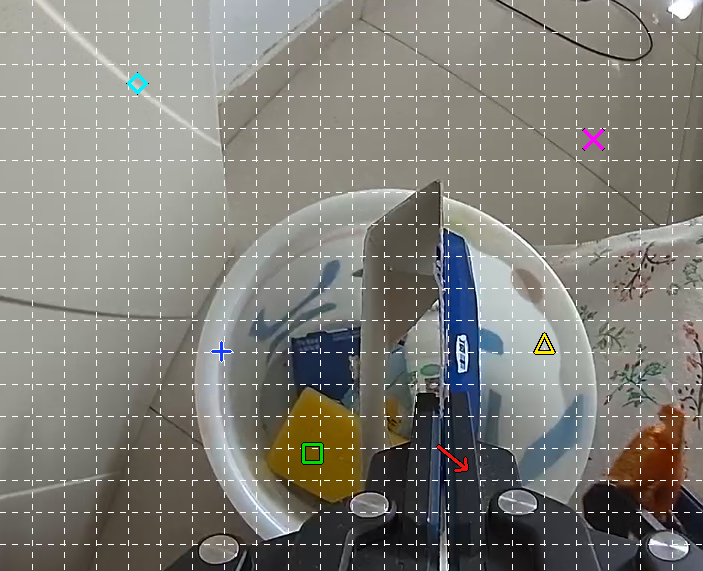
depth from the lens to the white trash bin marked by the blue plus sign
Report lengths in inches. 8.3
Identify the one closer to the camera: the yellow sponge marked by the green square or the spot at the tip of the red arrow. spot at the tip of the red arrow
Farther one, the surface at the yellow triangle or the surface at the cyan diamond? surface at the yellow triangle
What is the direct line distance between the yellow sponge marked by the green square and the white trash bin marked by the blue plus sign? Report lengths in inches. 4.4
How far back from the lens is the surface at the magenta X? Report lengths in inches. 27.3
